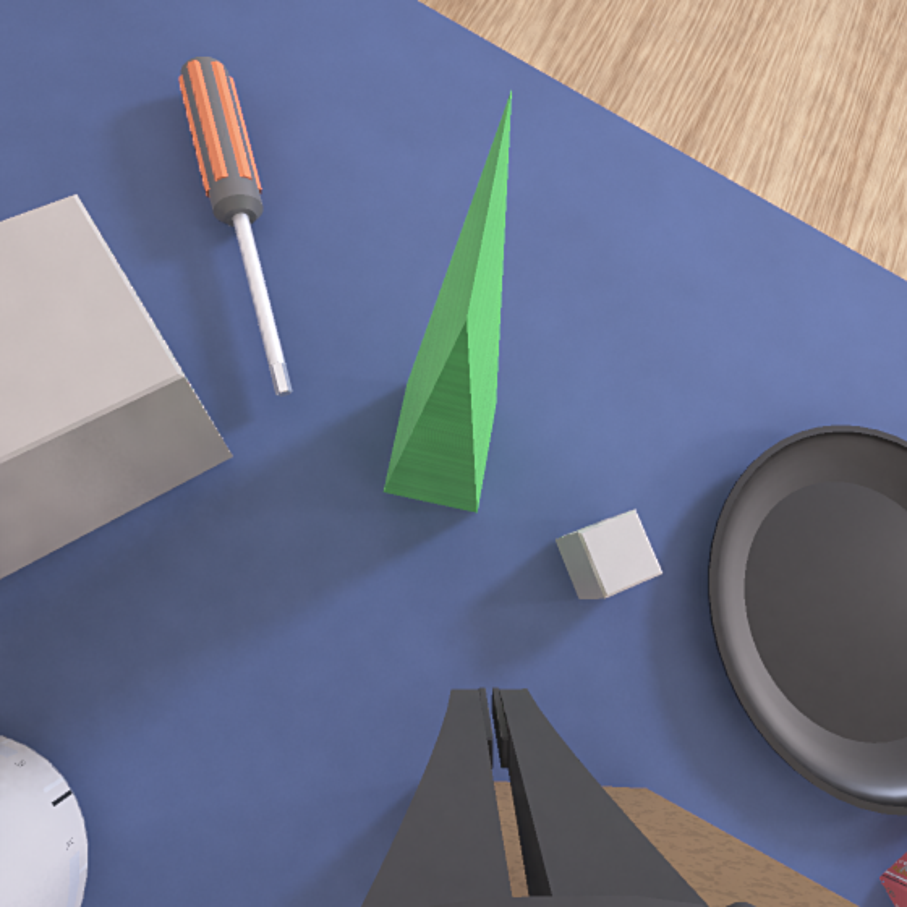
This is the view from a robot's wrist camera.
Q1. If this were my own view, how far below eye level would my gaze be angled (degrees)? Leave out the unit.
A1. 72

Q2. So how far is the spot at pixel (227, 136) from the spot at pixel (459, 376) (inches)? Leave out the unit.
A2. 6

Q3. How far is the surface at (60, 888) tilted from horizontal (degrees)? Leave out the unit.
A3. 90

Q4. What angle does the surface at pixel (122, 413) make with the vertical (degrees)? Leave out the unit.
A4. 1

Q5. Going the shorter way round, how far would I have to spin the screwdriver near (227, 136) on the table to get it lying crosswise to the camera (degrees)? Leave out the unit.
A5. 73

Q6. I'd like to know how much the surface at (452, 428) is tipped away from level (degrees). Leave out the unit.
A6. 90

